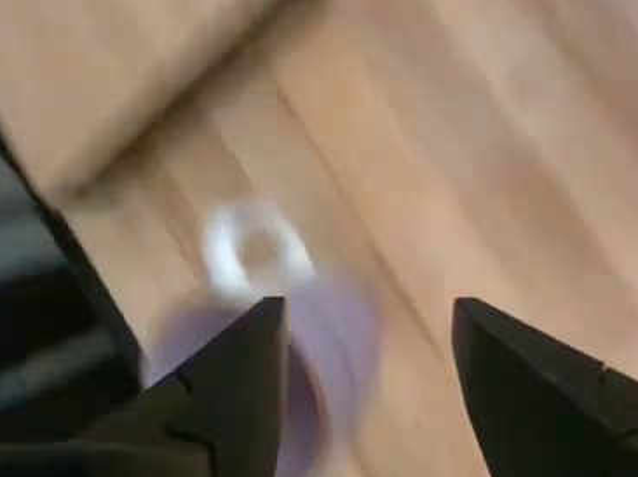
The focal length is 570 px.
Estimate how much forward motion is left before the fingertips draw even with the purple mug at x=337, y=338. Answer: 10.2 cm.
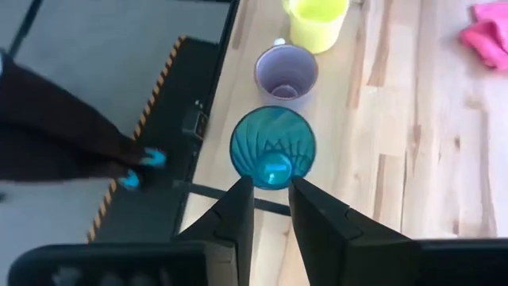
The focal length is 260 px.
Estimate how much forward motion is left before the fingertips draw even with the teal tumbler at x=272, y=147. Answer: 16.8 cm.
